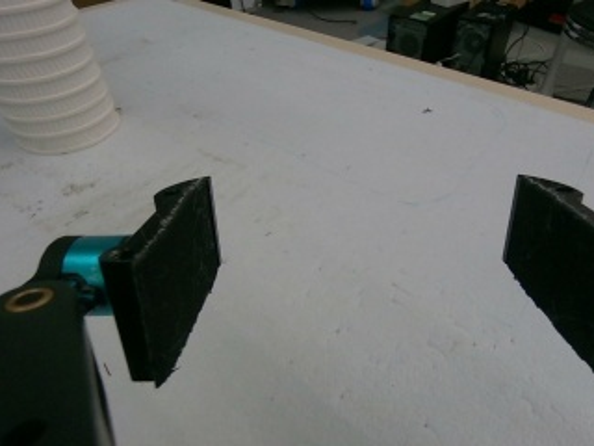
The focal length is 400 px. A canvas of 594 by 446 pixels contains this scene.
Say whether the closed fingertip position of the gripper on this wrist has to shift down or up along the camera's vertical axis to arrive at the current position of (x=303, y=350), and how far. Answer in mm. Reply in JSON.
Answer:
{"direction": "down", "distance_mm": 56}

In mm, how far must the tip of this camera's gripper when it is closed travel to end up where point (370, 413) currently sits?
101

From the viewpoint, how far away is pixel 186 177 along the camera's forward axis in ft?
0.996

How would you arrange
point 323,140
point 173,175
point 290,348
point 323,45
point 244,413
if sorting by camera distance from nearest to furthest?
point 244,413 < point 290,348 < point 173,175 < point 323,140 < point 323,45

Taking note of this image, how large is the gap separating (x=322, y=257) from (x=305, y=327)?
49mm

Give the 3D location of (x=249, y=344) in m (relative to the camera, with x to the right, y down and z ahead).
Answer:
(-0.023, 0.060, 0.203)

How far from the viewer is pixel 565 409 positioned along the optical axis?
0.170 m

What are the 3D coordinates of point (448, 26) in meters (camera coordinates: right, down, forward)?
(0.601, -0.779, 1.550)

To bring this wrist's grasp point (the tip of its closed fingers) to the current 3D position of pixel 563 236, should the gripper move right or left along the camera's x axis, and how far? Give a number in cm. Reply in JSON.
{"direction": "right", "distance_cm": 3.9}

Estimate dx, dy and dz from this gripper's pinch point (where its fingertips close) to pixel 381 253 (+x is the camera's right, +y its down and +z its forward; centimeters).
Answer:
(3.3, 1.2, 13.0)

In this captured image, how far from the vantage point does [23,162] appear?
32.6 centimetres

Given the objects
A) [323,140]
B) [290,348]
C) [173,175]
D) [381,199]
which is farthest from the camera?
[323,140]

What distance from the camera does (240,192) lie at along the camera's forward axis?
11.39 inches

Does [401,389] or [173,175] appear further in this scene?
[173,175]

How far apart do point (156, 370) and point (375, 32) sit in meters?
2.711

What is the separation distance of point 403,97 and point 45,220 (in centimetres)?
31.3

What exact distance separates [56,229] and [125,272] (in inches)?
9.25

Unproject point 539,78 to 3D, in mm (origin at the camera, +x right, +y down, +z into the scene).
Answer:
(1118, -665, 1766)

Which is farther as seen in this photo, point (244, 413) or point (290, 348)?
point (290, 348)

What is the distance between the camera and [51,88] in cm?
30.2

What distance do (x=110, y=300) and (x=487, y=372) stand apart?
0.577 ft

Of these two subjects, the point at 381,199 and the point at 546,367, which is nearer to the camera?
the point at 546,367

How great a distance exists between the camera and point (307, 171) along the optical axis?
11.93 inches

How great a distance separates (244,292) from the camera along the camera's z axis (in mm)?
226

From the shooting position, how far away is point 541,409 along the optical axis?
6.71 inches

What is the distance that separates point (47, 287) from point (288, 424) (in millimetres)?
133

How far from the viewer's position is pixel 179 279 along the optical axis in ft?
0.282
